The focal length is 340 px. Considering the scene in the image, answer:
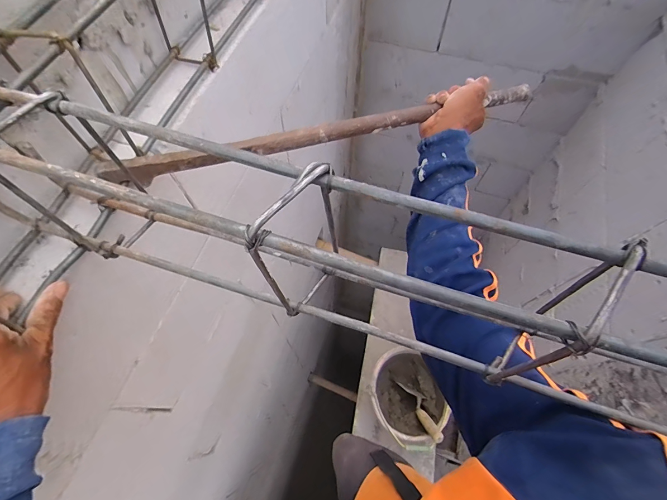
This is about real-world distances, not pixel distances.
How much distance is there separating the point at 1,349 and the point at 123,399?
0.885 feet

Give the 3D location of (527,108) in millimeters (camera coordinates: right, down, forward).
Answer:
(700, -512, 1222)

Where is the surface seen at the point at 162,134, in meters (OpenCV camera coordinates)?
(-0.108, -0.073, 0.213)

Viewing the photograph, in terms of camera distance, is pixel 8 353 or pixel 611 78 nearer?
pixel 8 353

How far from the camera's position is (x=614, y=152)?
2.954 ft

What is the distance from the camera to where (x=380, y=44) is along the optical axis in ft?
3.947

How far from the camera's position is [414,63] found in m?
1.239

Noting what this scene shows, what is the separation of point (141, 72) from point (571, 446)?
0.597 metres

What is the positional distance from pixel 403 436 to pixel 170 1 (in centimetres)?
122.5

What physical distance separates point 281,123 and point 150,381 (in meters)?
0.563

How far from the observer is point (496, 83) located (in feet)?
3.956

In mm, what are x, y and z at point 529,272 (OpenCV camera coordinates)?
(676, 78, 1164)

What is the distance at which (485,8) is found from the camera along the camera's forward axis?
1022 millimetres

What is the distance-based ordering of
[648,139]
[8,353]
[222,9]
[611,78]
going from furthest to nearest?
[611,78], [648,139], [222,9], [8,353]

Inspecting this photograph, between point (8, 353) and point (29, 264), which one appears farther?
point (29, 264)

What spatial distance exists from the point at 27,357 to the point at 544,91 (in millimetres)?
1454

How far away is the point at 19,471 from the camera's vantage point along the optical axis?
25.0 centimetres

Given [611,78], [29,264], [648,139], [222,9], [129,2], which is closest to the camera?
[29,264]

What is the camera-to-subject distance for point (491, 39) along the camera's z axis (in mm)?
1087

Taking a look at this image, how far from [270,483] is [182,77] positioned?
2.723 meters

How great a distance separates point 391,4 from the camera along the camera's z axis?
108.3 centimetres

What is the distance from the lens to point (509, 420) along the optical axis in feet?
0.967

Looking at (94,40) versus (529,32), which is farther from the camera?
(529,32)
